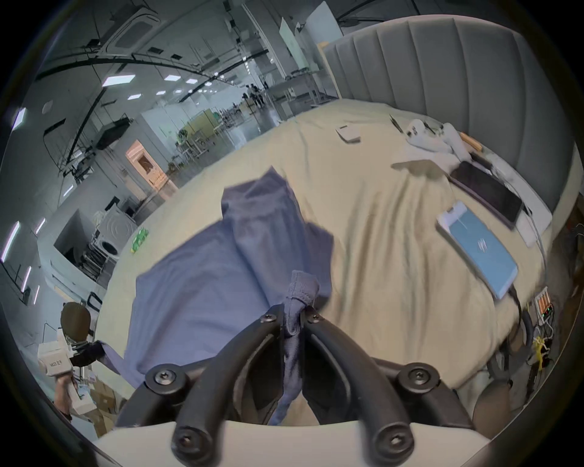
**For my depth test, please say which of the surface at [213, 187] and the surface at [199, 238] is the farther object.
(1) the surface at [199, 238]
(2) the surface at [213, 187]**
2

**Is the surface at [298, 123] out past 1.1 metres from the camera?
(1) Yes
(2) No**
2

**Please tell me the depth of the surface at [379, 255] as seen from the camera.
(1) 0.106 metres
(2) 0.216 metres**
2

**Compute the depth of the surface at [382, 264] in camera coordinates.
(1) 0.207 metres
(2) 0.114 metres**
1

